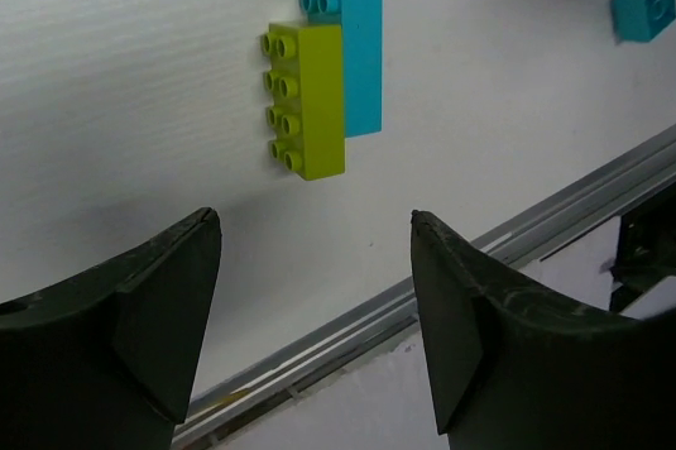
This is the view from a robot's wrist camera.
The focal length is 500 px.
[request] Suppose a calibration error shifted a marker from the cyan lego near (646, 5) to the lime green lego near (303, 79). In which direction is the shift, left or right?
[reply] left
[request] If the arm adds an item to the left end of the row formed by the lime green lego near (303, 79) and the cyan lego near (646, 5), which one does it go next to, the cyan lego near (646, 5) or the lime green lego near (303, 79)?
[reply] the lime green lego
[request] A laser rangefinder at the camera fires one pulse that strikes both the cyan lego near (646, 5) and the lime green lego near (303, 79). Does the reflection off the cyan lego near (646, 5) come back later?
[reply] yes
